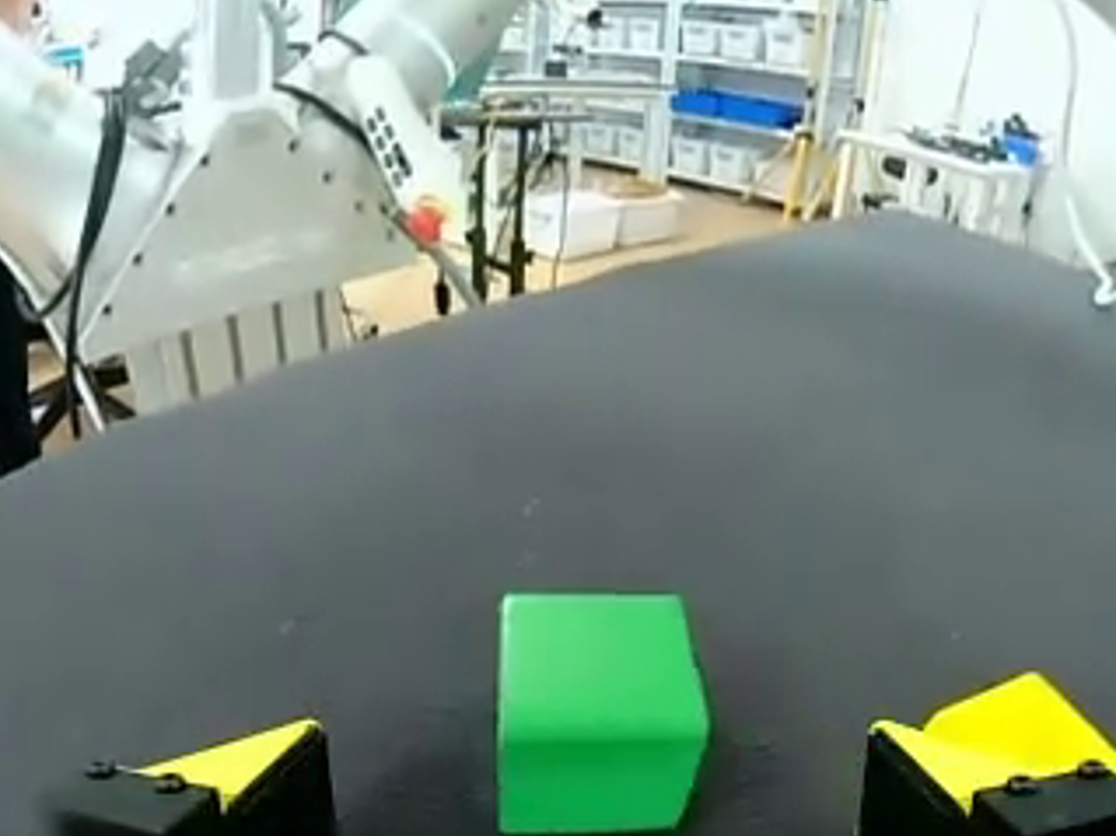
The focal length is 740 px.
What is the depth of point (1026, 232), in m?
3.497
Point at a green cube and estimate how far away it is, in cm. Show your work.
Location: (606, 718)
Endpoints: (498, 715), (704, 715)
Apparent span = 704 − 498 = 206 px
Actual span ≈ 2.9 cm
Distance from the camera = focal length × actual span / apparent span = 740 × 2.9 / 206 = 10.4 cm
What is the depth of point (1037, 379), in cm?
31.4
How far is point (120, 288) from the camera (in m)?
0.399
